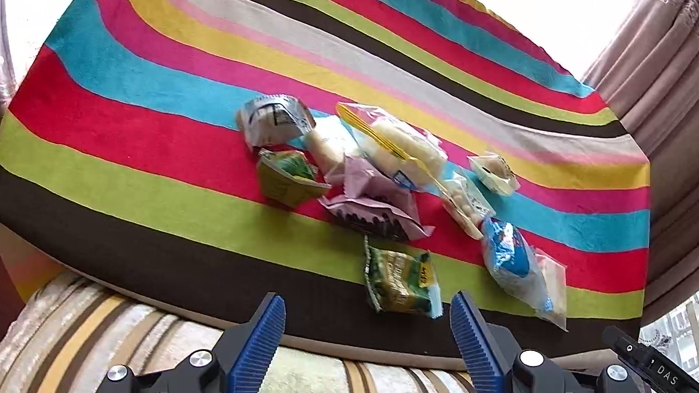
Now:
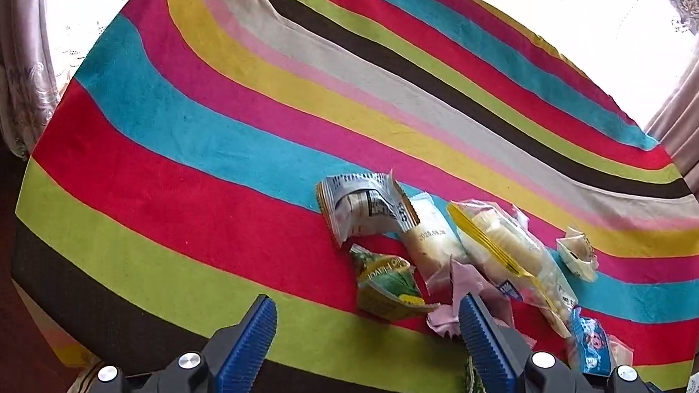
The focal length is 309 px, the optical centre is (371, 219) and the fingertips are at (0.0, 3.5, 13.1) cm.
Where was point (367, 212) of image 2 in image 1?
[273, 122]
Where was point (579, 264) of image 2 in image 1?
[494, 179]
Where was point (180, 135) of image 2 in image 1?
[128, 83]
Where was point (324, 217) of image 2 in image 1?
[241, 133]
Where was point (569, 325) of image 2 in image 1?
[482, 227]
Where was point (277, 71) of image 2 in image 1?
[211, 30]
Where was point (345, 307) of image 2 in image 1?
[253, 197]
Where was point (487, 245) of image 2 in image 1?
[372, 135]
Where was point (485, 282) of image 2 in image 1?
[377, 172]
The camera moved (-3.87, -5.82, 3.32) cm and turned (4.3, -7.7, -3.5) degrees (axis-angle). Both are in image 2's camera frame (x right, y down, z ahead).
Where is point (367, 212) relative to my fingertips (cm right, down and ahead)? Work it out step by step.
Match in image 1: (273, 122)
Lens distortion: too large to triangulate
Estimated depth: about 20.6 cm
Right of the camera = (x - centre x) * depth / focal length = (367 - 371) * 20.6 / 309 = -0.3 cm
Down from the camera = (y - centre y) * depth / focal length = (212 - 219) * 20.6 / 309 = -0.5 cm
From the fingertips = (right, down, depth) - fingertips = (-0.3, -0.5, 20.6) - (0.0, 3.5, 13.1) = (-0.3, -4.0, 7.5) cm
Between the fingers? no
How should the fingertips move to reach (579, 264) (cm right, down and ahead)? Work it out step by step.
Match in image 1: (494, 179)
Lens distortion: too large to triangulate
Estimated depth: about 26.9 cm
Right of the camera: about 21.9 cm
Down from the camera: about 4.7 cm
From the fingertips = (right, down, depth) - fingertips = (21.9, 4.7, 26.9) - (0.0, 3.5, 13.1) = (21.9, 1.2, 13.8) cm
Between the fingers? no
